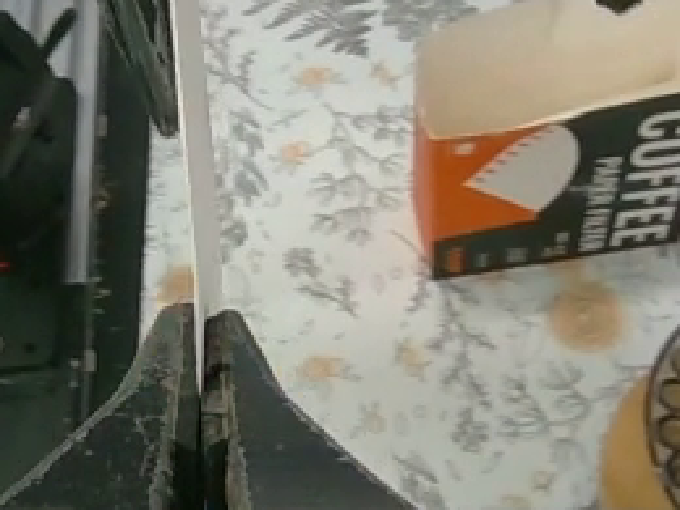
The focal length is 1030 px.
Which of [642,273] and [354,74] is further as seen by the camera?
[354,74]

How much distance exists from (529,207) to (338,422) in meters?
0.14

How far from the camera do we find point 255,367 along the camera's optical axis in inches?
4.78

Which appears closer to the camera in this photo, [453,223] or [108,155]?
[453,223]

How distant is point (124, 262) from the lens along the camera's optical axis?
1.898 ft

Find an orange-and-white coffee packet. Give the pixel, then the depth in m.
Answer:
(574, 171), 0.490 m

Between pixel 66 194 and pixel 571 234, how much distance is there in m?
0.28

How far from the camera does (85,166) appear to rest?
607mm

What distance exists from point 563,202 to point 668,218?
0.201ft

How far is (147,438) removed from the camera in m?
0.10

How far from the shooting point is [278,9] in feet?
2.18

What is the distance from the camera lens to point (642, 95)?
1.476 feet

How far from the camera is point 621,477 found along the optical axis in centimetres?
39.0

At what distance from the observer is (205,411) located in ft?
0.35

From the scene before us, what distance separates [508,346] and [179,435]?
1.473ft

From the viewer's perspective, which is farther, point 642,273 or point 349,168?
point 349,168

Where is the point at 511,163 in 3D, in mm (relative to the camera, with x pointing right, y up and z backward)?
(76, 42, -474)

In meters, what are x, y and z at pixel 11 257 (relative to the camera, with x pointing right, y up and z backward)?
(-0.186, -0.002, -0.564)
